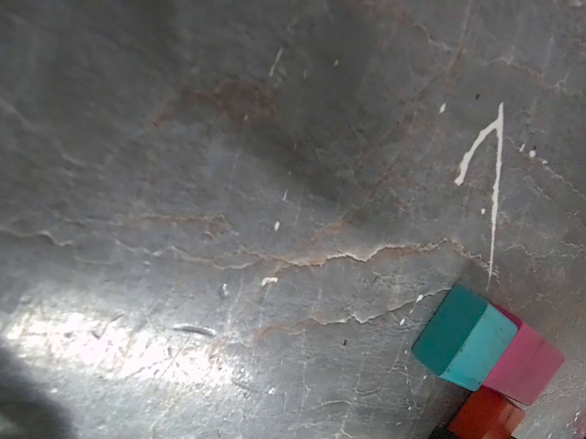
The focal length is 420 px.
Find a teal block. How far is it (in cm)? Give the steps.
Pixel: (466, 338)
Opposite edges: (439, 376), (489, 304)
Size in pixels = √((489 − 439)² + (376 − 304)²) = 88 px
Physical size ≈ 2.8 cm
Distance from the camera = focal length × physical size ÷ size in pixels = 420 × 2.8 ÷ 88 = 13.4 cm
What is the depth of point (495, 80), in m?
0.118
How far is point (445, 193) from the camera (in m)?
0.128
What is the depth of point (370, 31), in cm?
9.3
